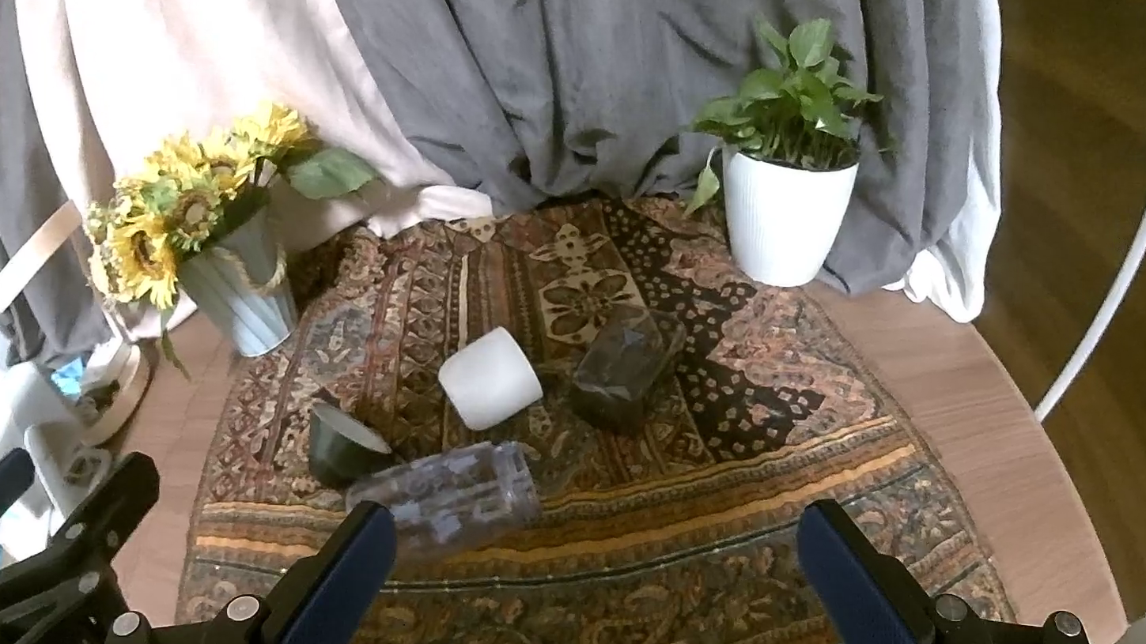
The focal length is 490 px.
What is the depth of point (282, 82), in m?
0.384
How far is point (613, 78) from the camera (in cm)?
40.7
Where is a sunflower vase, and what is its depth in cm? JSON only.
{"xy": [245, 288], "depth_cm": 42.1}
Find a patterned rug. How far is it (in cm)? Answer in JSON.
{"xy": [589, 612], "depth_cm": 28.4}
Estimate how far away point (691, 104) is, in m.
0.512
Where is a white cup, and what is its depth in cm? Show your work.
Pixel: (490, 389)
Endpoints: (451, 404), (527, 358)
Size in the image = sqrt((527 - 451)^2 + (404 - 358)^2) = 89 px
Real size: about 6.8 cm
Distance = focal length * real size / size in the image = 490 * 6.8 / 89 = 37.4 cm
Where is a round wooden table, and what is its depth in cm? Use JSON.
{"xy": [1008, 454], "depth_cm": 32.1}
